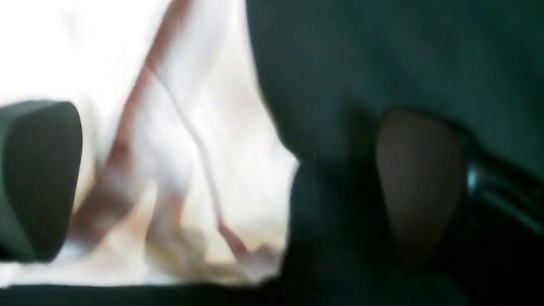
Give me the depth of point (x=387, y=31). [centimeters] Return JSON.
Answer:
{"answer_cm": 16.6}
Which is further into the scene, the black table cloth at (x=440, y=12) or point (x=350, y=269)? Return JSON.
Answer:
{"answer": "point (x=350, y=269)"}
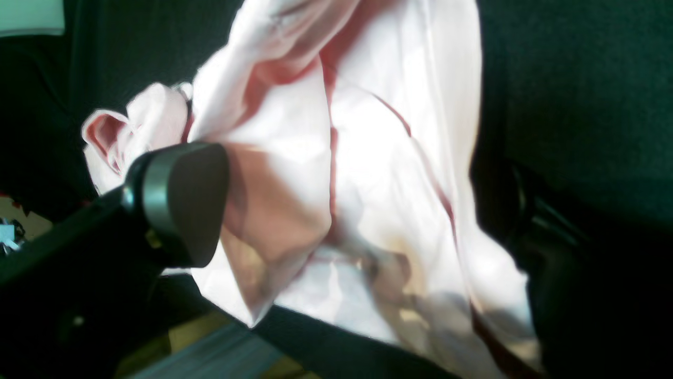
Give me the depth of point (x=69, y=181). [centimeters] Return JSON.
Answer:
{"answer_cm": 62.6}
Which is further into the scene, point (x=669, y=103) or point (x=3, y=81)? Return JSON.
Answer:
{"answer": "point (x=3, y=81)"}
